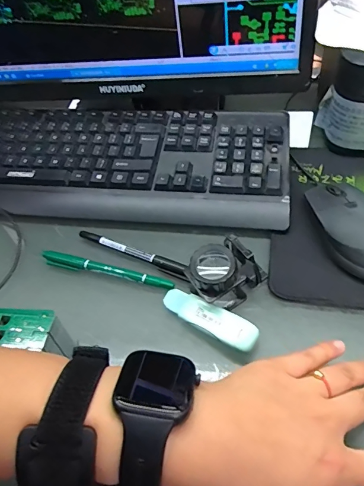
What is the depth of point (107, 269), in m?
0.37
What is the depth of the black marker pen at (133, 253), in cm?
39.2
